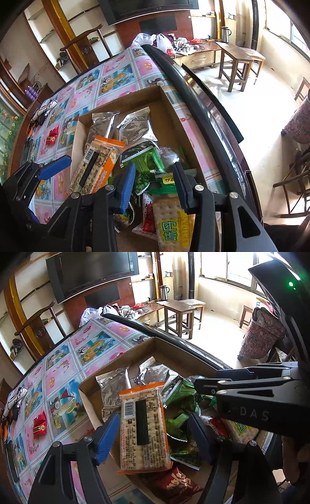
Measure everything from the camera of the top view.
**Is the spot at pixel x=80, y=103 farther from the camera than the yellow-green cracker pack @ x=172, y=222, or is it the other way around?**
Looks like the spot at pixel x=80, y=103.

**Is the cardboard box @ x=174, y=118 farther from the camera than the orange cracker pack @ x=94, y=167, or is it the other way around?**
Looks like the cardboard box.

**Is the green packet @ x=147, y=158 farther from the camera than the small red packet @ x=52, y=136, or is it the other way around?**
Looks like the small red packet.

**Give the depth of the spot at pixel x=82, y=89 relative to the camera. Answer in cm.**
40.7 cm.

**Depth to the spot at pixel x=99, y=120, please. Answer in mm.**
About 228 mm from the camera.

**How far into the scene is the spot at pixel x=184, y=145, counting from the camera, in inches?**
6.7 in, roughly.

